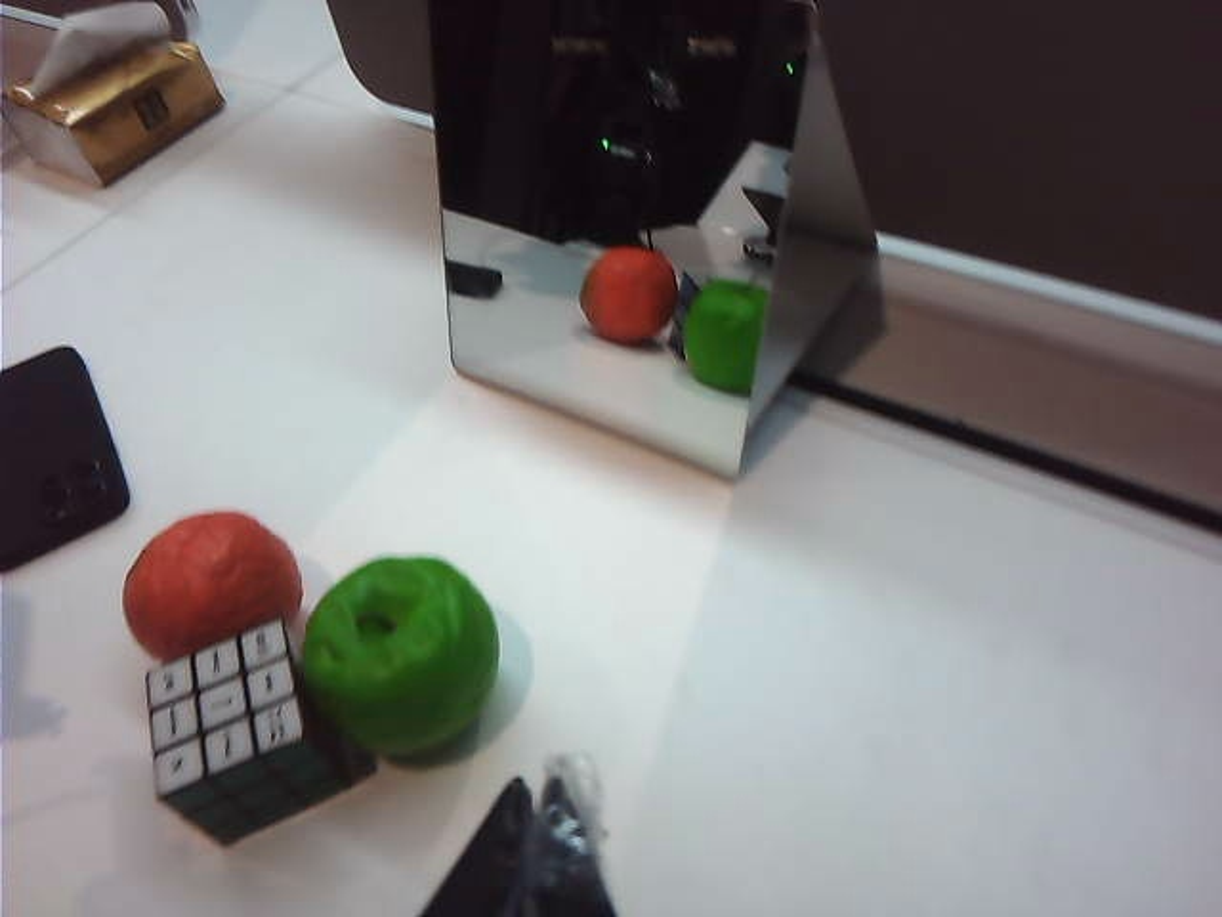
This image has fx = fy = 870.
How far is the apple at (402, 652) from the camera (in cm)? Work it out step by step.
Real span ≈ 8.4 cm
Edges: (340, 581), (470, 729)
Span in pixels = √((470 − 340)² + (729 − 581)²) = 197 px
Depth = focal length × real span ÷ span in pixels = 870 × 8.4 ÷ 197 = 37.1 cm
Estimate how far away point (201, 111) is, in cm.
75.6
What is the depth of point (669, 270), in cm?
43.5
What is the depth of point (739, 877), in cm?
35.0
